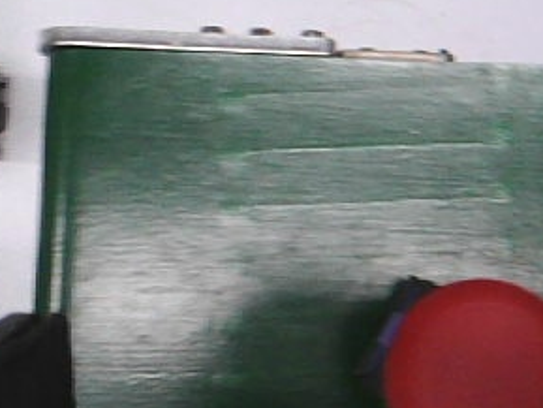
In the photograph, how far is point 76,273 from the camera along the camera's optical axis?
0.251 m

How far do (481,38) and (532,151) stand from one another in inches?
3.47

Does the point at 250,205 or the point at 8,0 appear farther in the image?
the point at 8,0

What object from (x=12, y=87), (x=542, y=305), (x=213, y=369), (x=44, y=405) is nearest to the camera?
(x=44, y=405)

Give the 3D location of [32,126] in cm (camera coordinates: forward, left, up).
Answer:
(32.6, 8.0, 2.6)

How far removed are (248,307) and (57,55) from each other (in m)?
0.085

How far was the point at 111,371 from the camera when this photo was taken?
0.810ft

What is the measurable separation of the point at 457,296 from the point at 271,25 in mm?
183

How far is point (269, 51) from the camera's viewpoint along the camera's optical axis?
251 millimetres

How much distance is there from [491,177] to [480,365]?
94mm

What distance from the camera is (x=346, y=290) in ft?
0.802

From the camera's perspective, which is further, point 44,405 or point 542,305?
point 542,305

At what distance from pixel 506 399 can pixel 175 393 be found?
4.25 inches

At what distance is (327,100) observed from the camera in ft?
0.818

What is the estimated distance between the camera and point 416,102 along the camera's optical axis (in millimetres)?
248

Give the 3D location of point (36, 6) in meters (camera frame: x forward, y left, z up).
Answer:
(0.330, 0.080, 0.068)

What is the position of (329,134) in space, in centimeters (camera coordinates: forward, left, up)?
(24.8, -1.6, 1.9)

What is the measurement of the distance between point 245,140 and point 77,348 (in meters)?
0.068

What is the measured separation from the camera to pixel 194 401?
9.61 inches

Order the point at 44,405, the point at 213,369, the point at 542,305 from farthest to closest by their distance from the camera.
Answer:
the point at 213,369 → the point at 542,305 → the point at 44,405

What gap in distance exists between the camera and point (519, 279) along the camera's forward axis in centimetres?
24.1

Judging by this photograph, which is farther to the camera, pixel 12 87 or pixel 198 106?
pixel 12 87

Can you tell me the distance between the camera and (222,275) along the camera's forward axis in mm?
247
